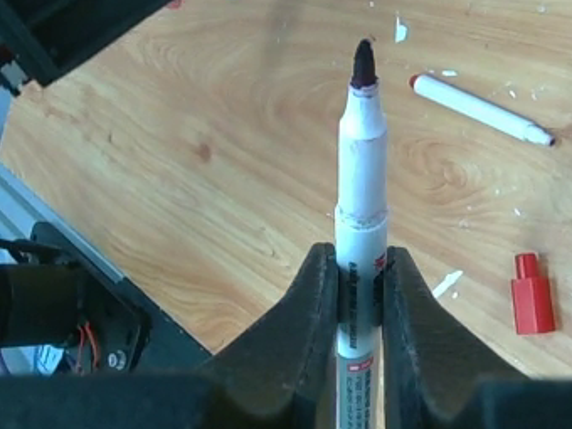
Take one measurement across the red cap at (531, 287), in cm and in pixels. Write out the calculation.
Physical size ≈ 3.3 cm
Endpoints: (528, 253), (536, 333)
Apparent size = √((536 − 528)² + (333 − 253)²) = 80 px
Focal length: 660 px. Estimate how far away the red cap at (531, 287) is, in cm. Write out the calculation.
Distance = focal length × physical size / apparent size = 660 × 3.3 / 80 = 27.2 cm
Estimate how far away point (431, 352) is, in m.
0.09
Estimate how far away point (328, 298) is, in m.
0.11
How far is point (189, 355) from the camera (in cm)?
43.3
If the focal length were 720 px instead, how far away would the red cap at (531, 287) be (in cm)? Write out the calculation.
Distance = focal length × physical size / apparent size = 720 × 3.3 / 80 = 29.7 cm
